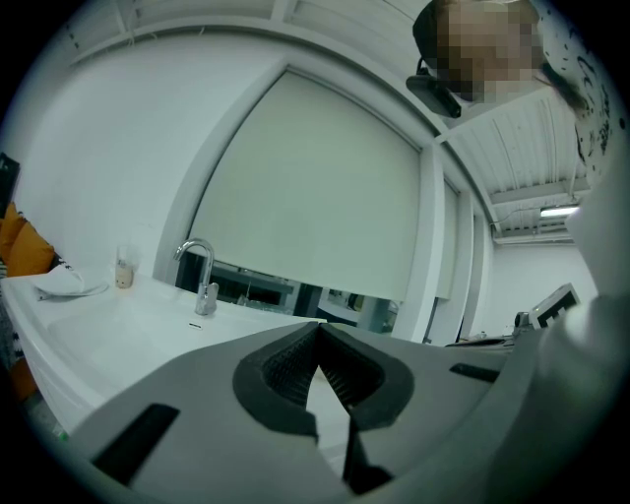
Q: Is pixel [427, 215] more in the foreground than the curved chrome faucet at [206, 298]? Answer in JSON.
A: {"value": false}
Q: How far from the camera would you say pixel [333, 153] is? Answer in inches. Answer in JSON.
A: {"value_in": 33.5}
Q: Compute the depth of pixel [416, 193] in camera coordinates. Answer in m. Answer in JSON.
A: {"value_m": 1.108}
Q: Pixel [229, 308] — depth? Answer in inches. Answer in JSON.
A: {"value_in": 19.8}
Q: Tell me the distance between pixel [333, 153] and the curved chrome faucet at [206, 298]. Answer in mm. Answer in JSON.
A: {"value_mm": 1015}
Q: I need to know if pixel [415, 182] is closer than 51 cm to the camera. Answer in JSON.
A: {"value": false}
